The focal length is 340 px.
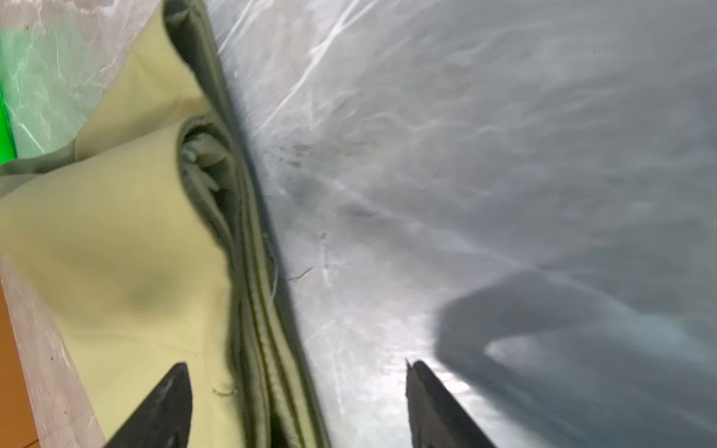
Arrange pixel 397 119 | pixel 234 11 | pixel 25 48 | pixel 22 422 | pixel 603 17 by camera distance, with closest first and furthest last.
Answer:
pixel 603 17, pixel 397 119, pixel 234 11, pixel 25 48, pixel 22 422

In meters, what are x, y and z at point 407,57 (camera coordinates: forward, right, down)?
(0.095, 0.013, -0.043)

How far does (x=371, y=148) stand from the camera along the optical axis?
0.351ft

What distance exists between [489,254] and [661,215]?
3.2 centimetres

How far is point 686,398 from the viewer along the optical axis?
8.5 centimetres

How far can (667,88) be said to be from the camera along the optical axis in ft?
0.242

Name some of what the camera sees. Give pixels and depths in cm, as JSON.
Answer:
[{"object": "skirt", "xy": [138, 232], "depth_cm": 12.9}]

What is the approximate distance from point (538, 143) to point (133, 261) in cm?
15.5

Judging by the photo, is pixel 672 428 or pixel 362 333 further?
pixel 362 333

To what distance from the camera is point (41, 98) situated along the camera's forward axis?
264mm

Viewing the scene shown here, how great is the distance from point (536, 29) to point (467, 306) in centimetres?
6.6

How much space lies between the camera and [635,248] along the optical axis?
3.24 inches

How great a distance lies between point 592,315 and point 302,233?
0.275 ft

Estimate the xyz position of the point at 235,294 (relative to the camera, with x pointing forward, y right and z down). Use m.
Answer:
(0.125, -0.046, 0.024)

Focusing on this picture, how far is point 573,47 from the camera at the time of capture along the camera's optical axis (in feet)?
0.257

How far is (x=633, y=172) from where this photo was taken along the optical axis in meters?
0.079

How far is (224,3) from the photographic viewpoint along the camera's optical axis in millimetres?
125

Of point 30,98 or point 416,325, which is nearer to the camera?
point 416,325
